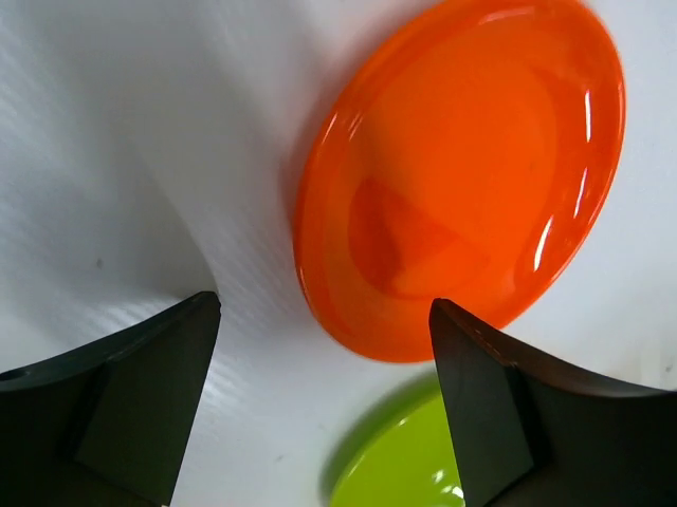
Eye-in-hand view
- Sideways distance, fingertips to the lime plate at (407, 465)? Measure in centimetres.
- right: 5.0 centimetres
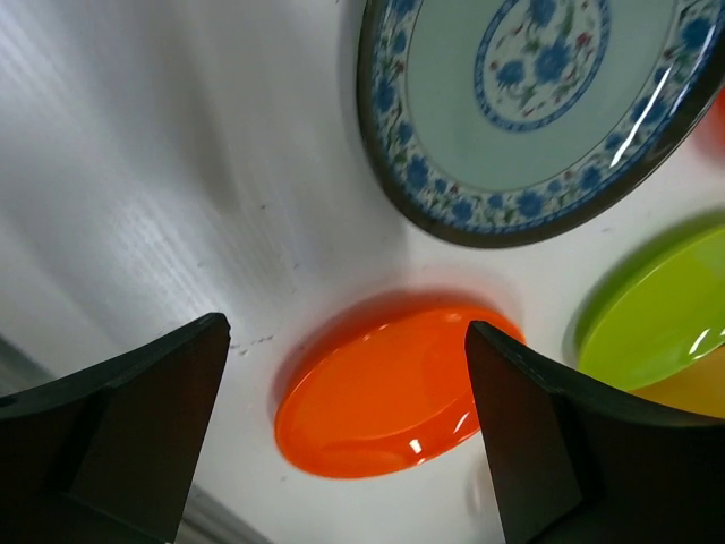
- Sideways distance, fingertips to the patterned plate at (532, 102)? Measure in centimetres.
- right: 7.1 centimetres
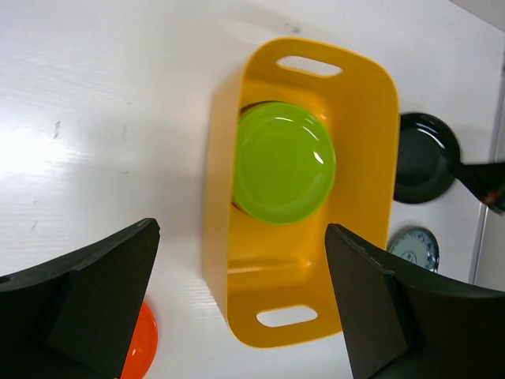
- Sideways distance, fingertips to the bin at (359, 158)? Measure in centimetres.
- right: 14.6 centimetres
